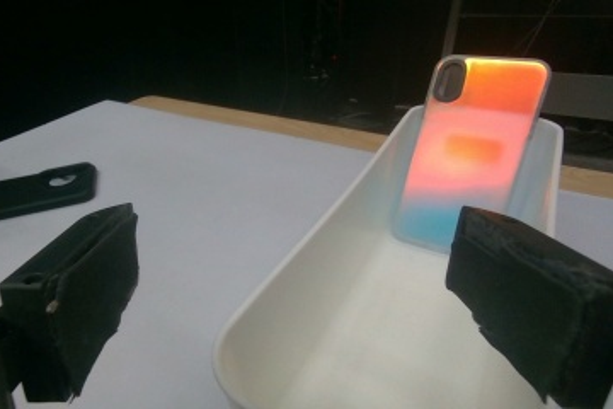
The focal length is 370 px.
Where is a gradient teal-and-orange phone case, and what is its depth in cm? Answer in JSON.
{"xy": [472, 154], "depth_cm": 27.5}
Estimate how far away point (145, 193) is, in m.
0.399
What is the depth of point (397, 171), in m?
0.292
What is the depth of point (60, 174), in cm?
43.0
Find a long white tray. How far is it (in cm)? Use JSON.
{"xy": [303, 282], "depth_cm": 18.0}
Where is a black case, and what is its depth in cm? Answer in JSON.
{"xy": [9, 198], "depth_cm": 39.1}
